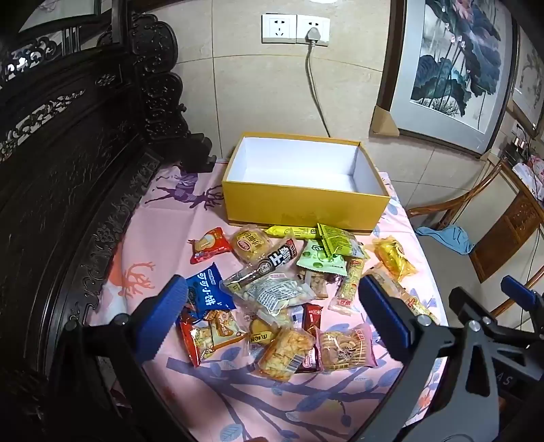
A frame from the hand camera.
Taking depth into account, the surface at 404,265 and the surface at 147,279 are 50.6 centimeters apart.
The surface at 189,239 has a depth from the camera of 42.0 centimeters.
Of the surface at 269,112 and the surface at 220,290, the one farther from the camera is the surface at 269,112.
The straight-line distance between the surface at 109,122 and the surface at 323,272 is 54.8 centimeters.
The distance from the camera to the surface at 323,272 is 34.8 centimeters.
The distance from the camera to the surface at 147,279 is 34.4 centimeters.
